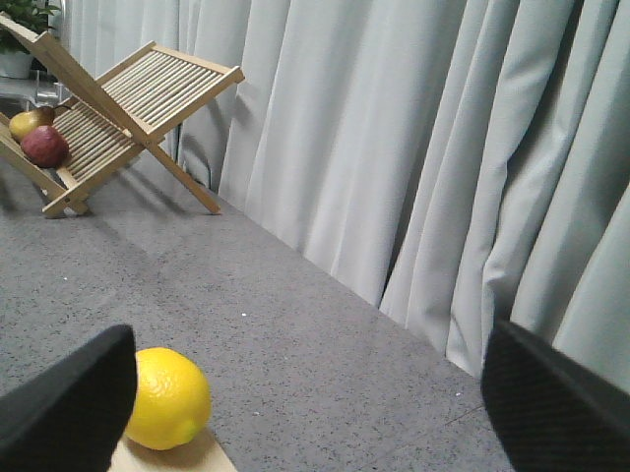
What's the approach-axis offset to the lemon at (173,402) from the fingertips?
About 17.4 centimetres.
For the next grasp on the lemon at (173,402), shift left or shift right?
Left.
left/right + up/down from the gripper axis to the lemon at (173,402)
Left: 9.8 centimetres, down: 16.2 centimetres.
